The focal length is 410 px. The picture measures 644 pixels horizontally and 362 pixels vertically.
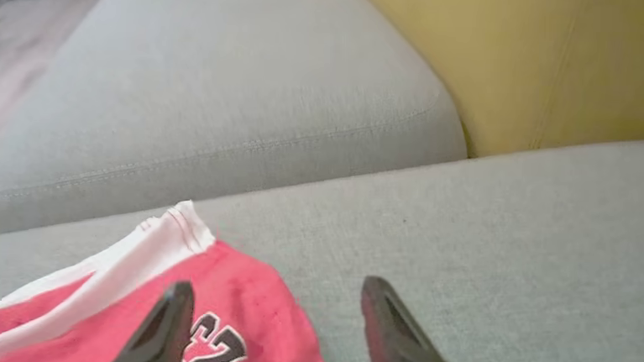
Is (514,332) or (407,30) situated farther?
(407,30)

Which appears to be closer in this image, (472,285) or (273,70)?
(472,285)

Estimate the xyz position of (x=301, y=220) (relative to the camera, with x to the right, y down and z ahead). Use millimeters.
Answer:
(-13, 25, 264)

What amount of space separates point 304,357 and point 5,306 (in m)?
0.16

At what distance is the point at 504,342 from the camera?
0.593 feet

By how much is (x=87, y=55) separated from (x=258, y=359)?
1.933 ft

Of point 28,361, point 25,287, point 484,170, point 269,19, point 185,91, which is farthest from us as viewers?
point 269,19

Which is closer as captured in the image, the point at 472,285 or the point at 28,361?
the point at 28,361

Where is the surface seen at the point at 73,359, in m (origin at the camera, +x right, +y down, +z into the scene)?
(-0.111, 0.079, 0.164)

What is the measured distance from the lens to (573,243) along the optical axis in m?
0.23

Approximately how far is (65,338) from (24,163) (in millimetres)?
322

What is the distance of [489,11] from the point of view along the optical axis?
45.2cm

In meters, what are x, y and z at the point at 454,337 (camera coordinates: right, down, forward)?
(0.059, 0.069, 0.183)

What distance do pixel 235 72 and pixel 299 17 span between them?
18.6 cm

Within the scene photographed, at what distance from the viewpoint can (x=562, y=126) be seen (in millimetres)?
422

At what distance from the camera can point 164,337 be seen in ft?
0.27

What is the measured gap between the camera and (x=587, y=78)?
0.40 m

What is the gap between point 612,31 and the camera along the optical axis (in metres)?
0.37

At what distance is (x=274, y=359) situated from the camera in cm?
15.7

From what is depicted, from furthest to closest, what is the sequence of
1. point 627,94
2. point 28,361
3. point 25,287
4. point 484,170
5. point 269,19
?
point 269,19, point 627,94, point 484,170, point 25,287, point 28,361

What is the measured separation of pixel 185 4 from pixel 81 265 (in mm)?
622

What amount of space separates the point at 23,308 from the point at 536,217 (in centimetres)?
28.6

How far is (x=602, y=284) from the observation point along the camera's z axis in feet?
0.68
